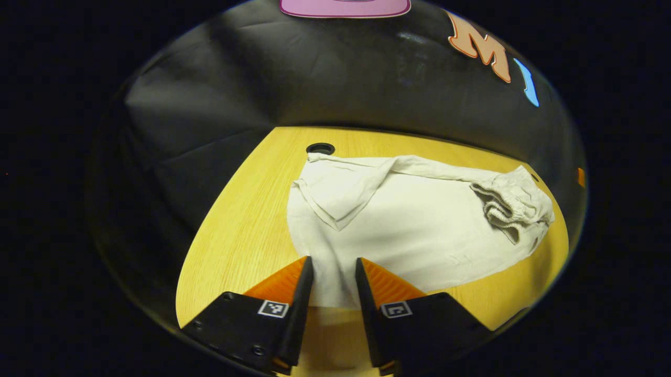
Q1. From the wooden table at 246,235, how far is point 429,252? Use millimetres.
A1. 195

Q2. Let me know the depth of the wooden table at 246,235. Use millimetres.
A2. 164

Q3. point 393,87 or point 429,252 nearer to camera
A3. point 429,252

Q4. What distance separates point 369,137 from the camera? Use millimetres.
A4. 340

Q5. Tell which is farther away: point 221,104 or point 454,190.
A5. point 221,104

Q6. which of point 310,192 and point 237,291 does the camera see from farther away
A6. point 310,192

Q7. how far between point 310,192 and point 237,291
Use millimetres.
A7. 152

